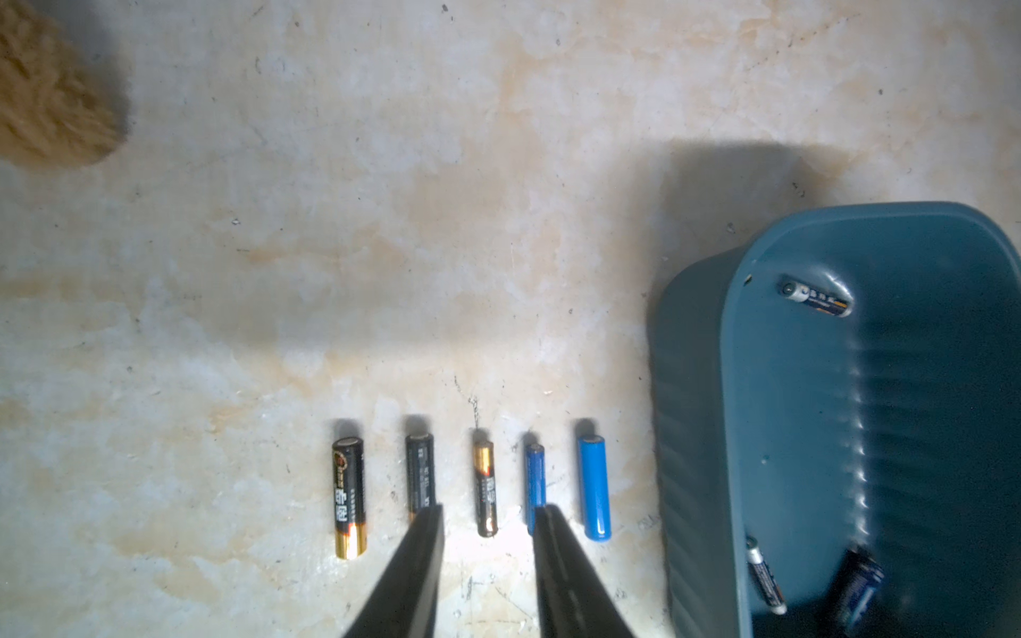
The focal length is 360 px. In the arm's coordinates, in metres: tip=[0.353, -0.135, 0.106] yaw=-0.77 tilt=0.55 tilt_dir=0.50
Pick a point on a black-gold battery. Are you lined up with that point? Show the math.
Black-gold battery: at (484, 448)
Where the gripper would land: (468, 434)
Offset right in the image ≈ 0.007 m
Offset up in the image ≈ -0.004 m
Image right, in the arm's axes = (cos(yaw), sin(yaw)) = (cos(-0.77), sin(-0.77)) = (0.718, -0.696)
Image up, in the arm's axes = (-sin(yaw), cos(yaw)) = (0.696, 0.718)
Move = offset right · image right + offset up · image up = 0.007 · (0.718, -0.696) + (-0.004) · (0.696, 0.718) = (0.002, -0.008) m
New position = tip + move = (0.353, -0.135) + (0.002, -0.008) = (0.355, -0.143) m
Length of the move = √(0.002² + (-0.008)²) = 0.008 m
Lined up (within 0.02 m)? 0.008 < 0.02, so yes
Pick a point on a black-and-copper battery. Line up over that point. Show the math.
Black-and-copper battery: at (349, 448)
Where the gripper would land: (468, 434)
Offset right in the image ≈ -0.056 m
Offset up in the image ≈ 0.000 m
Image right, in the arm's axes = (cos(yaw), sin(yaw)) = (cos(-0.77), sin(-0.77)) = (0.718, -0.696)
Image up, in the arm's axes = (-sin(yaw), cos(yaw)) = (0.696, 0.718)
Move = offset right · image right + offset up · image up = -0.056 · (0.718, -0.696) + 0.000 · (0.696, 0.718) = (-0.040, 0.039) m
New position = tip + move = (0.353, -0.135) + (-0.040, 0.039) = (0.313, -0.096) m
Length of the move = √((-0.040)² + 0.039²) = 0.056 m
Lined up before the move (within 0.02 m)? 0.056 ≥ 0.02, so no
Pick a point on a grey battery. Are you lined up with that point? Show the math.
Grey battery: at (795, 291)
Where the gripper would land: (468, 434)
Offset right in the image ≈ 0.186 m
Offset up in the image ≈ 0.072 m
Image right, in the arm's axes = (cos(yaw), sin(yaw)) = (cos(-0.77), sin(-0.77)) = (0.718, -0.696)
Image up, in the arm's axes = (-sin(yaw), cos(yaw)) = (0.696, 0.718)
Move = offset right · image right + offset up · image up = 0.186 · (0.718, -0.696) + 0.072 · (0.696, 0.718) = (0.184, -0.078) m
New position = tip + move = (0.353, -0.135) + (0.184, -0.078) = (0.537, -0.213) m
Length of the move = √(0.184² + (-0.078)²) = 0.200 m
Lined up (within 0.02 m)? 0.200 ≥ 0.02, so no
